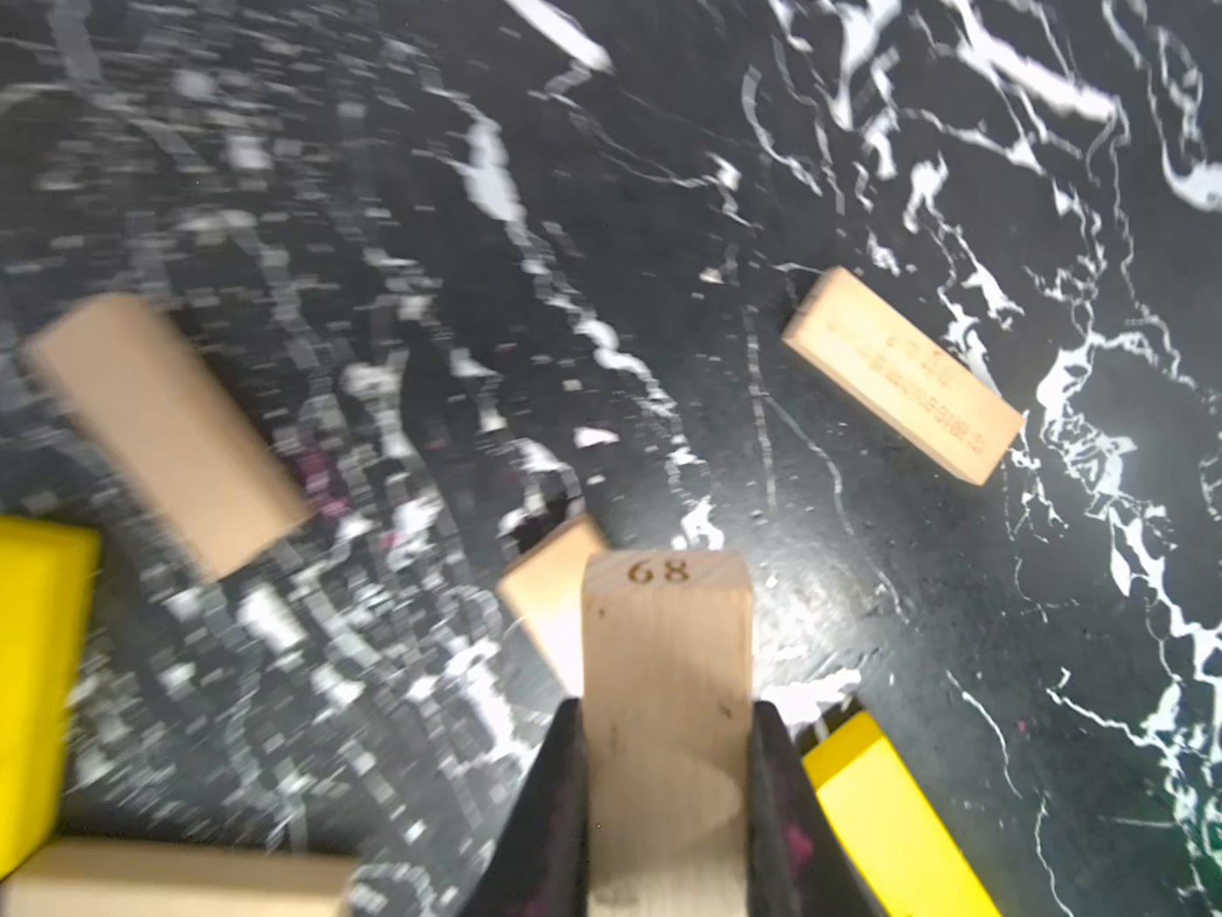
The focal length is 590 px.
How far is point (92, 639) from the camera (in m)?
0.176
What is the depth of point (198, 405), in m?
0.162
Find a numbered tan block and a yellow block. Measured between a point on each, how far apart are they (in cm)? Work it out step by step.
Numbered tan block: at (851, 334), depth: about 17.6 cm
Yellow block: at (9, 585), depth: about 15.9 cm
Gap across the image: about 24.3 cm
Depth gap = 17.6 - 15.9 = 1.7 cm
Total distance = sqrt(gap across the image^2 + depth gap^2) = sqrt(24.3^2 + 1.7^2) = 24.4 cm
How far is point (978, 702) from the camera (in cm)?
20.5
